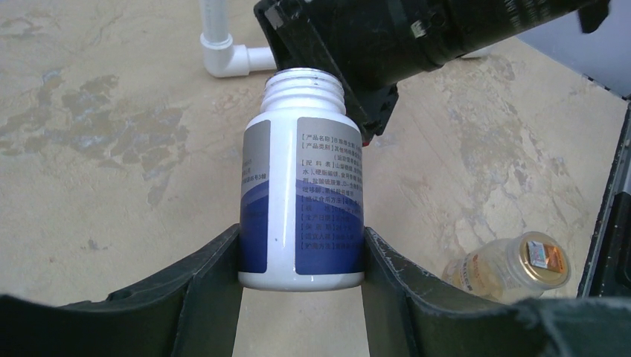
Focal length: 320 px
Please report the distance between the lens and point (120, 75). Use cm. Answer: 35.3 centimeters.
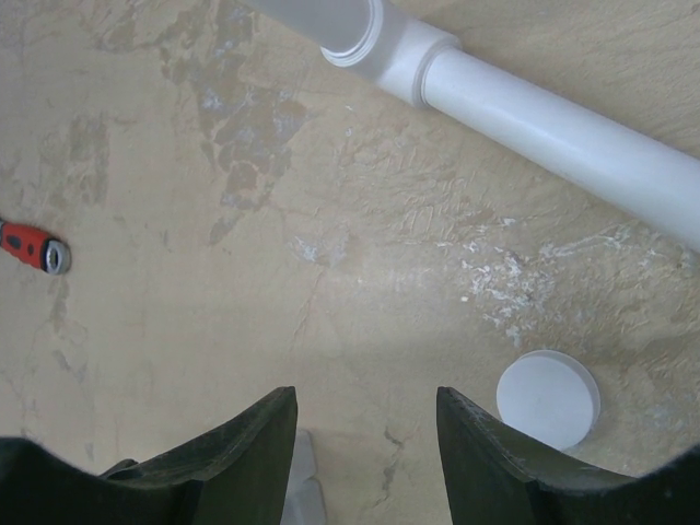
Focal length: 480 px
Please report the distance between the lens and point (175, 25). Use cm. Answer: 35.2 centimeters.
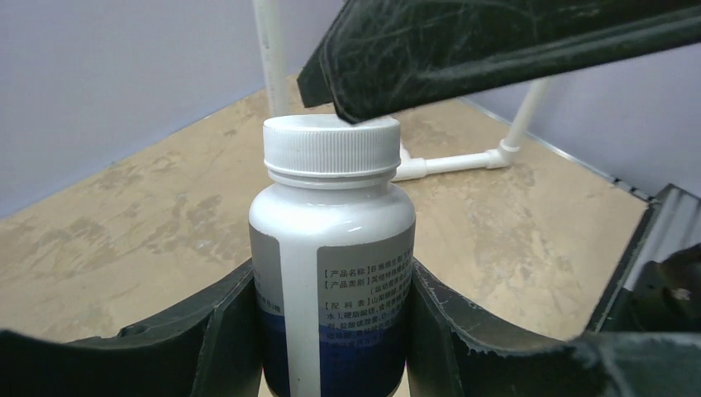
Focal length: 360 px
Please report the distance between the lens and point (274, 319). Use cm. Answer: 10.1 centimeters.
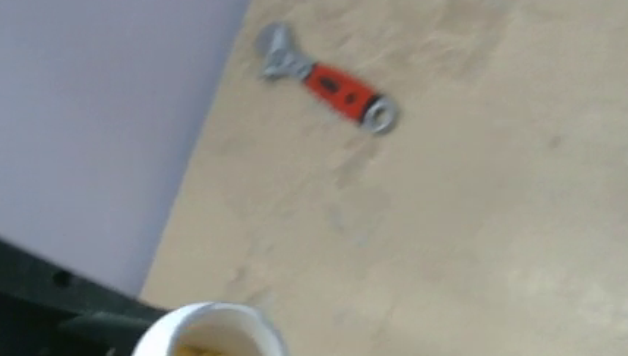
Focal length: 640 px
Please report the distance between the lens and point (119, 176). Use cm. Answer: 78.8 centimeters.
